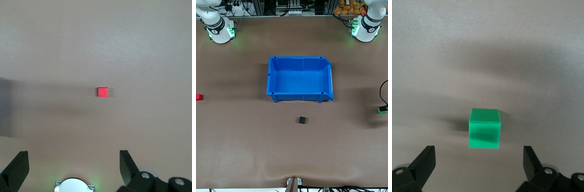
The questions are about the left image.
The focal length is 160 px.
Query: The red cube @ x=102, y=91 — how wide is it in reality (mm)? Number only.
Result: 38
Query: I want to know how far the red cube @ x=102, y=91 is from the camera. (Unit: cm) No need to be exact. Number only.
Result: 60
